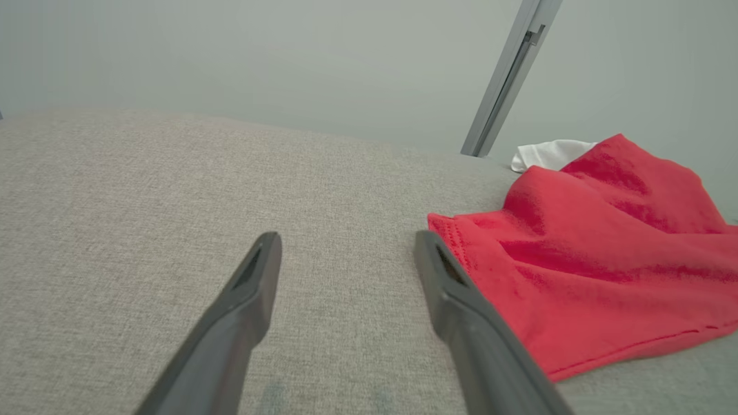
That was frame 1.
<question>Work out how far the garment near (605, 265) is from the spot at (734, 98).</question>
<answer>about 0.794 metres</answer>
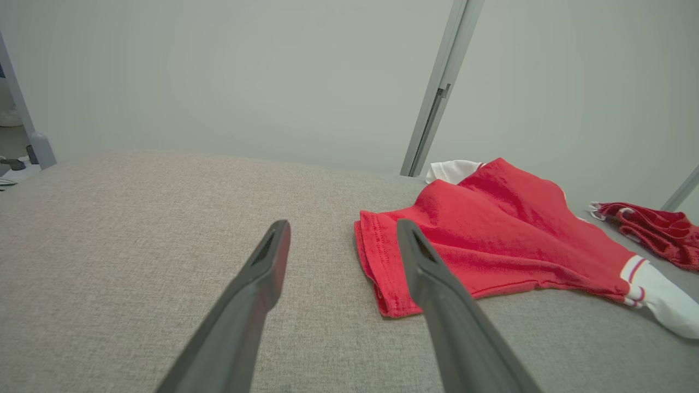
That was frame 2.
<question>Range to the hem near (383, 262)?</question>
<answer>about 0.234 metres</answer>
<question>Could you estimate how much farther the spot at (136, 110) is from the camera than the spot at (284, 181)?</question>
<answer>about 0.260 metres</answer>
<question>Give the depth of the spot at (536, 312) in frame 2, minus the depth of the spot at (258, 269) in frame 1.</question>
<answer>0.154 metres</answer>
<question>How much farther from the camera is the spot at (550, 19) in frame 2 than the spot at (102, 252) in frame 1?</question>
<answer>0.421 metres</answer>
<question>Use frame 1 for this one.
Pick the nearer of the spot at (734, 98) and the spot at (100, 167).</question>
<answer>the spot at (100, 167)</answer>
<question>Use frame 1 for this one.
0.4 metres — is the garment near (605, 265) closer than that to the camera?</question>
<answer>yes</answer>
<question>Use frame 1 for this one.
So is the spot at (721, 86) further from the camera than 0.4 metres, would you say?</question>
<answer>yes</answer>
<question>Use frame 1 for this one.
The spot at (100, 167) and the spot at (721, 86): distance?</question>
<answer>about 1.018 metres</answer>
